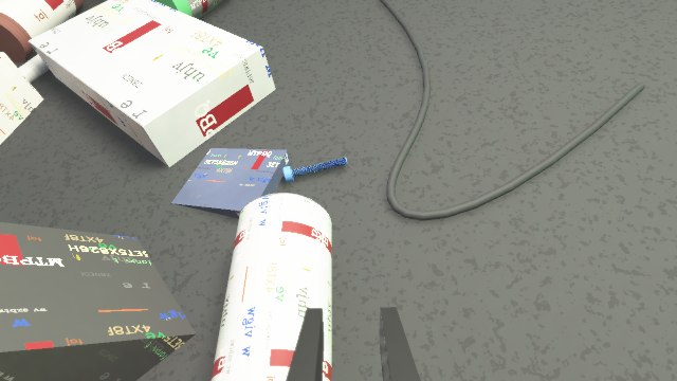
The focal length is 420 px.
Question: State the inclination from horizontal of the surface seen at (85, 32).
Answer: 0°.

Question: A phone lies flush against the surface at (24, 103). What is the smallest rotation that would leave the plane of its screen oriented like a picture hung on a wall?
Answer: 0°.

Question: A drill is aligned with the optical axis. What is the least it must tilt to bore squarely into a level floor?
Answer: 41°.

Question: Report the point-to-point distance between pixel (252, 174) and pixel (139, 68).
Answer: 0.145 m.

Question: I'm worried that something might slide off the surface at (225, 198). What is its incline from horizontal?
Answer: 10°.

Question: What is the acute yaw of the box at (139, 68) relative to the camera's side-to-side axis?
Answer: 42°.

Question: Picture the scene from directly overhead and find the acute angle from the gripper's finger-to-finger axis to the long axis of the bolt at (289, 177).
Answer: 11°.

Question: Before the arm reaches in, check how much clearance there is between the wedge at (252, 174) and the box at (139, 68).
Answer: 0.010 m.

